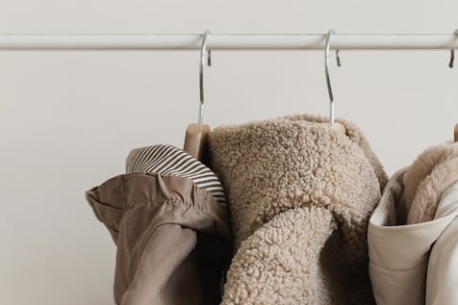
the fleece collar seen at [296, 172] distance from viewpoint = 86.8 centimeters
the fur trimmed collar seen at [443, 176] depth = 89.4 centimeters
